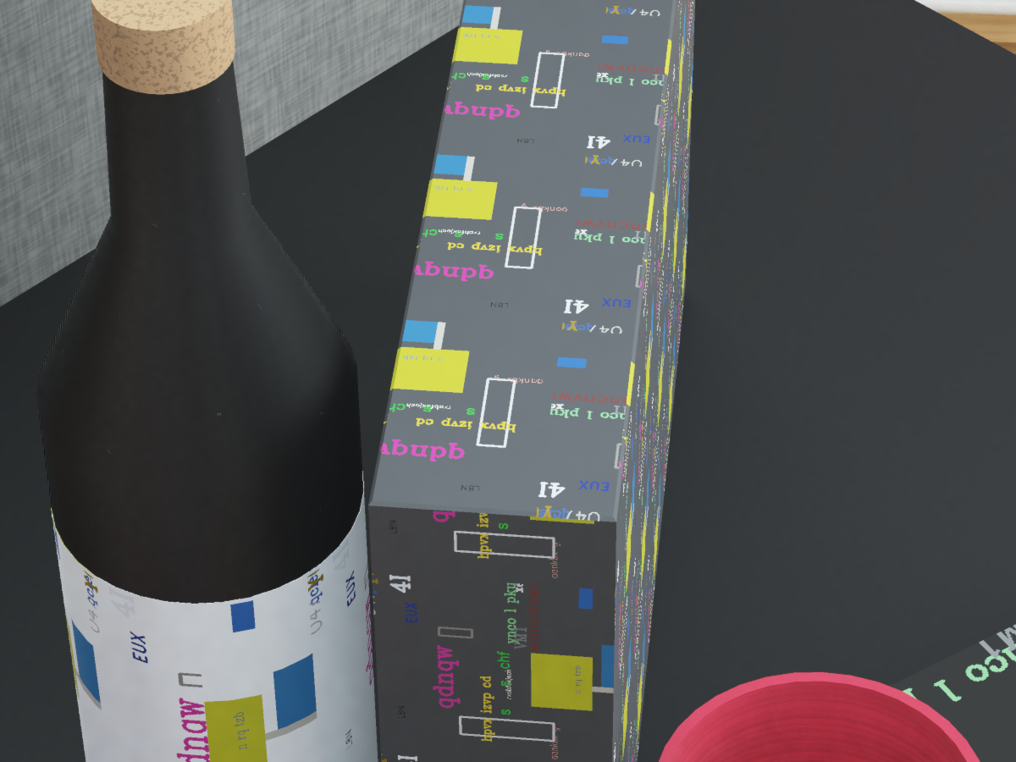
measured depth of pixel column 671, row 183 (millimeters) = 964
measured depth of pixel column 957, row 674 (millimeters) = 964
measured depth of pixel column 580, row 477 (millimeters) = 783
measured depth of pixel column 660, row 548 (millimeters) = 1046
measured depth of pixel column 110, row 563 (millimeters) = 823
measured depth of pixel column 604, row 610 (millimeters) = 793
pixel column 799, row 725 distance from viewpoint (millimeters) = 883
